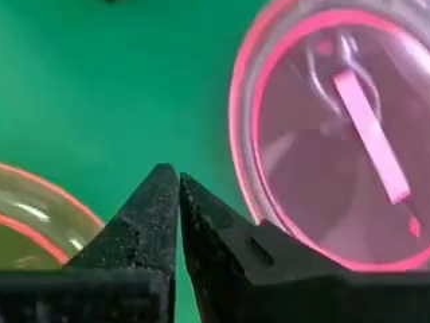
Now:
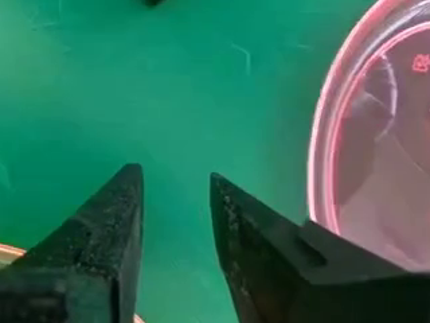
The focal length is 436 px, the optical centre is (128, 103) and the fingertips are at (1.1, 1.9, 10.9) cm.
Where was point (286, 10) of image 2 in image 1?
[218, 7]
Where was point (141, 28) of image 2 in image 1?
[104, 20]
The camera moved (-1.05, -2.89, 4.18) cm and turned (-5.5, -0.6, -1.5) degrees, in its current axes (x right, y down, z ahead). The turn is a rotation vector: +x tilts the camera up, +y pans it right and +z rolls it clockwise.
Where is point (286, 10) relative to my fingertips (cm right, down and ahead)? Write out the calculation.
Same point in image 1: (218, 7)
Lens distortion: small
Corrected for the turn = (218, 7) rotated by (5.5, 0.6, 1.5) degrees = (228, -36)
Disparity in x = 228 - 286 = -58 px
Pixels from centre = 228 - 128 = 100 px
Depth = (focal length * move right - pixels from centre * move ahead) / disparity = (436 * (-1.05) - 100 * 4.18) / (-58) = (-457.8 - 418) / (-58) = -875.8 / (-58) = 15.1 cm
Right of the camera = (x - centre x) * depth / focal length = (286 - 128) * 15.1 / 436 = 5.5 cm
Down from the camera = (y - centre y) * depth / focal length = (10 - 103) * 15.1 / 436 = -3.2 cm
From the fingertips = (right, down, depth) - fingertips = (5.5, -3.2, 15.1) - (1.1, 1.9, 10.9) = (4.4, -5.1, 4.2) cm
If I closed now, would that point be between the fingertips? no
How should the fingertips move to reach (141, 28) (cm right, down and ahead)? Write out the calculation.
Same point in image 1: (104, 20)
Lens distortion: small
Corrected for the turn = (104, 20) rotated by (5.5, 0.6, 1.5) degrees = (111, -25)
Disparity in y = -25 - 28 = -53 px
Pixels from centre = -25 - 103 = -128 px
Depth = (focal length * move down - pixels from centre * move ahead) / disparity = (436 * (-2.89) - (-128) * 4.18) / (-53) = (-1260.04 - (-535.04)) / (-53) = -725 / (-53) = 13.7 cm
Right of the camera = (x - centre x) * depth / focal length = (141 - 128) * 13.7 / 436 = 0.4 cm
Down from the camera = (y - centre y) * depth / focal length = (28 - 103) * 13.7 / 436 = -2.4 cm
From the fingertips = (right, down, depth) - fingertips = (0.4, -2.4, 13.7) - (1.1, 1.9, 10.9) = (-0.7, -4.3, 2.8) cm
If I closed now, would that point be between the fingertips? no
